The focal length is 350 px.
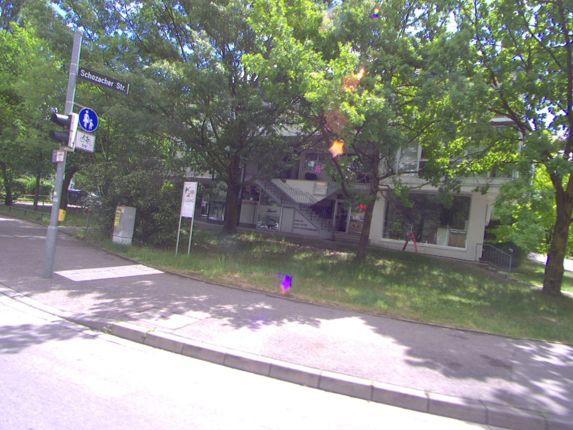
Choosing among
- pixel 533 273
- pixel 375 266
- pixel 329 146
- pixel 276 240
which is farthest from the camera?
pixel 533 273

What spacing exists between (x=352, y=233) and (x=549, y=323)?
723 inches

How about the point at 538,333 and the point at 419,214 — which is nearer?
the point at 538,333

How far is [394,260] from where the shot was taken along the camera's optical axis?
14424mm

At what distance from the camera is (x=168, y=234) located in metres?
10.9

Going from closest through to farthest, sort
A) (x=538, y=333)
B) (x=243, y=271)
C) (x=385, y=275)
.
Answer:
(x=538, y=333) < (x=243, y=271) < (x=385, y=275)

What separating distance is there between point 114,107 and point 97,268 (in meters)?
4.80

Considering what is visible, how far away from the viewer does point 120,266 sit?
7887 millimetres

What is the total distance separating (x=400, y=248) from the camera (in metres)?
19.8

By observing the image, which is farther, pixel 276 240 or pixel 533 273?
pixel 533 273

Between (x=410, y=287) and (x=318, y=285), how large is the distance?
278cm

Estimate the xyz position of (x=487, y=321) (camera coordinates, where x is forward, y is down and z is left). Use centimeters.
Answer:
(687, 204, -401)

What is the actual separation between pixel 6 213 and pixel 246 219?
1501cm

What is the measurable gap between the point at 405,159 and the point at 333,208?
7.52 m

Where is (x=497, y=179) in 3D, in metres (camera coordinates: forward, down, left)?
(16.99, -1.65, -10.30)

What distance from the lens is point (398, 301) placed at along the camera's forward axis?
287 inches

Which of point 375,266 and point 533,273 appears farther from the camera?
point 533,273

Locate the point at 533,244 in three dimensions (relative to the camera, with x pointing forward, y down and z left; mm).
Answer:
(6997, 579, -5003)

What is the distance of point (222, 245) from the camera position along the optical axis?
47.4 ft

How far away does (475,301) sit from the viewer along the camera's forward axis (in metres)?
8.53

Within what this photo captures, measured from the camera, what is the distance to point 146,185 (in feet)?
34.9

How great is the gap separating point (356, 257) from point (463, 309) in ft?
20.4

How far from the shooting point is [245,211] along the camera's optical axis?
28.5m
